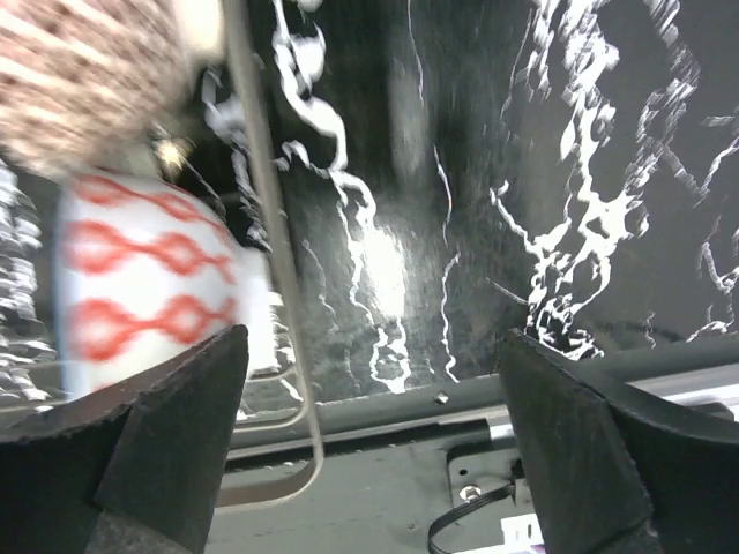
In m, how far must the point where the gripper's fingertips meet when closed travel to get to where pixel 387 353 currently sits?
0.134

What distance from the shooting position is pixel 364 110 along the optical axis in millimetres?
223

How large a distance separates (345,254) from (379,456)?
0.484 ft

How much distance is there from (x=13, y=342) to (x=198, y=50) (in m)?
0.199

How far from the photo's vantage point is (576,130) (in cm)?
23.3

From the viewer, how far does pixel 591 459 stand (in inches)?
3.42

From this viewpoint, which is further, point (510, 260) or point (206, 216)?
point (510, 260)

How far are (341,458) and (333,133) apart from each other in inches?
8.33

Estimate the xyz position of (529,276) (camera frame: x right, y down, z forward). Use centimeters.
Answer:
(9.1, -0.3, 26.5)

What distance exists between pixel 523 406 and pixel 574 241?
16.2 centimetres

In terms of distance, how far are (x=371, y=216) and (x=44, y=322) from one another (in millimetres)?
197

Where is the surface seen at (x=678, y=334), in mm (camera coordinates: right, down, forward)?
(196, 34, 289)

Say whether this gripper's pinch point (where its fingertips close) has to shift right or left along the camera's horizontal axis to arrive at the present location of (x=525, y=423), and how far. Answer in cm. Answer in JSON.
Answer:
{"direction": "right", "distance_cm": 4.4}

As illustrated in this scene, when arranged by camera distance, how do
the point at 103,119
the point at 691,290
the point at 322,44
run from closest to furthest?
the point at 103,119, the point at 322,44, the point at 691,290

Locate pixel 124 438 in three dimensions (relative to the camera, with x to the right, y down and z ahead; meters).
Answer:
(-0.044, 0.028, 0.080)

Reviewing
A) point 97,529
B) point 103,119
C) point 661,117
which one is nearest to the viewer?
point 97,529

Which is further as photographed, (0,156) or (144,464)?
(0,156)

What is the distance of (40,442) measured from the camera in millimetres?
62

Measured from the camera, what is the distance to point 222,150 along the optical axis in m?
0.225

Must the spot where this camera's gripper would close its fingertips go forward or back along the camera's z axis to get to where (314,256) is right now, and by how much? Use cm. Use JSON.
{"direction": "forward", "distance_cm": 10.2}

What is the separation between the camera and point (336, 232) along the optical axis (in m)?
0.247

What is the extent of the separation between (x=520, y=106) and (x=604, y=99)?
0.044 meters

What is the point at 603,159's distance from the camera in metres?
0.240

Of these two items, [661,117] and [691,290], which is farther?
[691,290]

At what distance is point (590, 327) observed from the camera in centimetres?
28.2

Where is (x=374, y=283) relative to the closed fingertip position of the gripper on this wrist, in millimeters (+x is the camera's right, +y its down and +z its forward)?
(2, -19, 111)

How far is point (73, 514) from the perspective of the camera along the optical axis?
0.218ft
